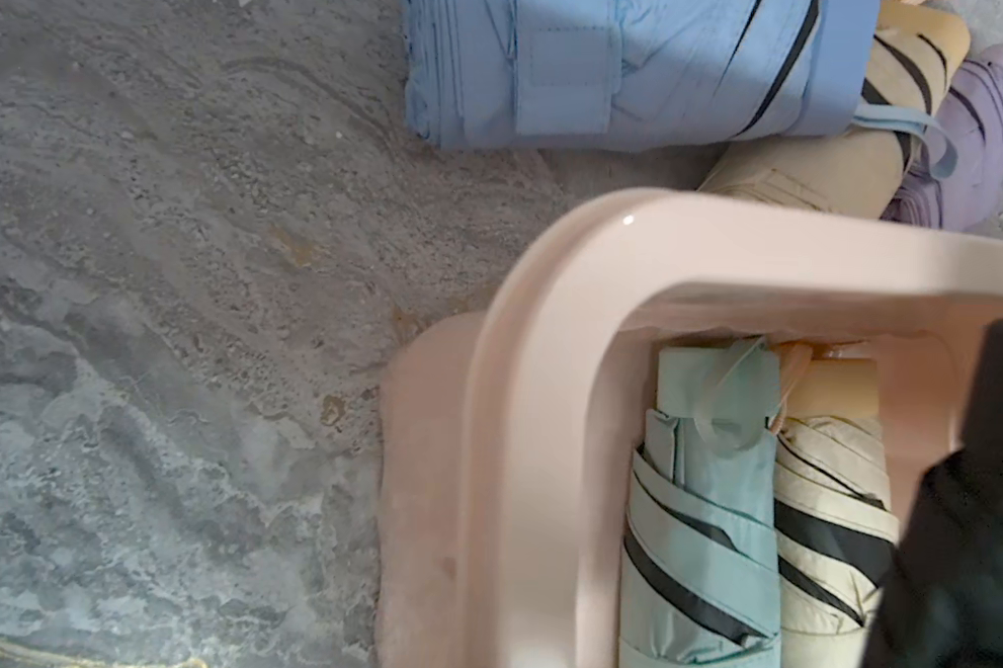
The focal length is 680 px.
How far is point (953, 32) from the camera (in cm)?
29.1
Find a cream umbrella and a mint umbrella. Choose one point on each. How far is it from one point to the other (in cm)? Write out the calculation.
Cream umbrella: pixel (831, 509), depth ≈ 21.5 cm
Mint umbrella: pixel (694, 545), depth ≈ 20.1 cm
Gap in the image plane ≈ 4.6 cm
Depth gap = 21.5 - 20.1 = 1.4 cm
Total distance = √(gap in the image plane² + depth gap²) = √(4.6² + 1.4²) = 4.8 cm
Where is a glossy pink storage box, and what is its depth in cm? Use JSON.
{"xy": [549, 359], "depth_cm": 8.9}
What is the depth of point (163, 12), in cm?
18.3
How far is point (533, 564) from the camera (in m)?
0.087
